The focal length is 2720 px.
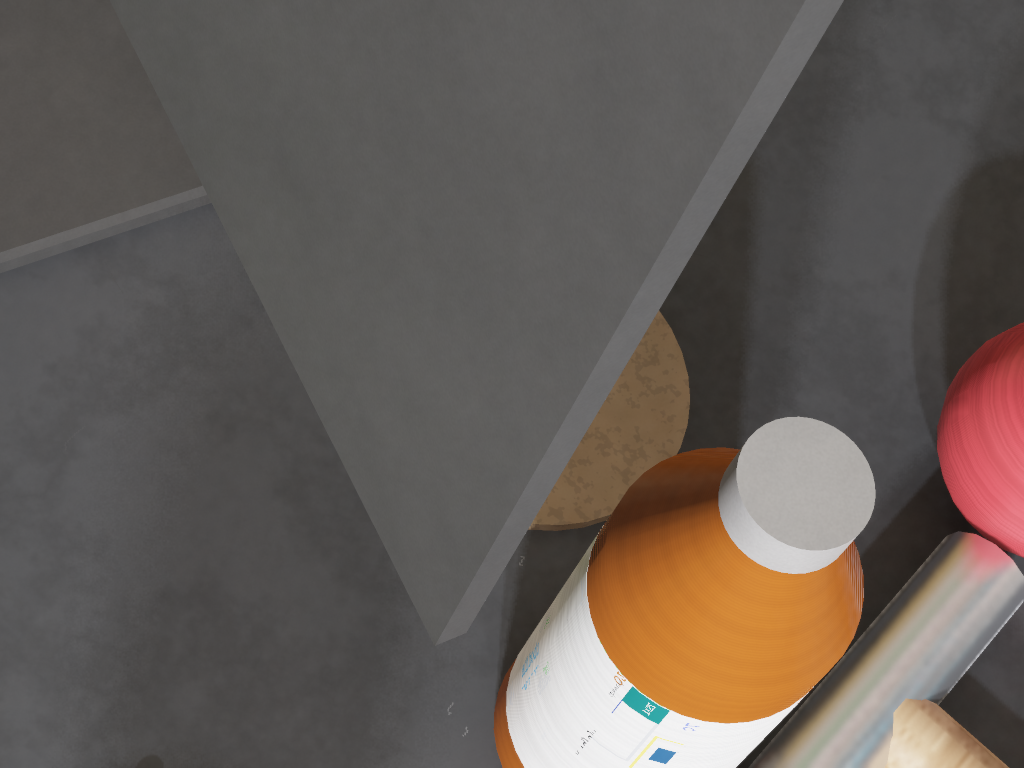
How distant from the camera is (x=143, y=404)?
713mm

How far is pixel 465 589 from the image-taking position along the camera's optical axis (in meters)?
0.57

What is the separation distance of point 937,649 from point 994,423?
6.1 cm

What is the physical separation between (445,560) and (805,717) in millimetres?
157

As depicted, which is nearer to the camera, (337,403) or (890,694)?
(337,403)

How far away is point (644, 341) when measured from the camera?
751 millimetres

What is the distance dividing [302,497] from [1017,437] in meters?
0.19

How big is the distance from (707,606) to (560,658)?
0.215ft

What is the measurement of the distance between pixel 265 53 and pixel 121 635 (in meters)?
0.18

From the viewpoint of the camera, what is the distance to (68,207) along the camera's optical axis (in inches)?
28.43

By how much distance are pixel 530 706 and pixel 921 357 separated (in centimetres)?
18.0

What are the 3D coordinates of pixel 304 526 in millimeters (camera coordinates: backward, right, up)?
(-709, -54, -37)

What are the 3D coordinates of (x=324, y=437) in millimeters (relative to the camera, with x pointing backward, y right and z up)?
(-721, -50, -14)

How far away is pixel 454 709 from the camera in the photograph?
2.284 ft

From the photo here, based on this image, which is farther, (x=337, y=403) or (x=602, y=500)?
(x=602, y=500)

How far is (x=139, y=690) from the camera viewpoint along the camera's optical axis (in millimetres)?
680

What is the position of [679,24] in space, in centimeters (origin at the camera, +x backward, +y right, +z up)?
(-40.5, 2.5, 5.4)

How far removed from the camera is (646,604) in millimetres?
586

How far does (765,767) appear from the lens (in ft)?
2.25

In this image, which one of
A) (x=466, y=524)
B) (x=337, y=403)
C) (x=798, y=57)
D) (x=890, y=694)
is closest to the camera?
(x=798, y=57)

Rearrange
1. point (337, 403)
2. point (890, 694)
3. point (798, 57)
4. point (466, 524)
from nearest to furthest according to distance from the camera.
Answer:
1. point (798, 57)
2. point (466, 524)
3. point (337, 403)
4. point (890, 694)

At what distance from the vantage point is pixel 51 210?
2.364 feet
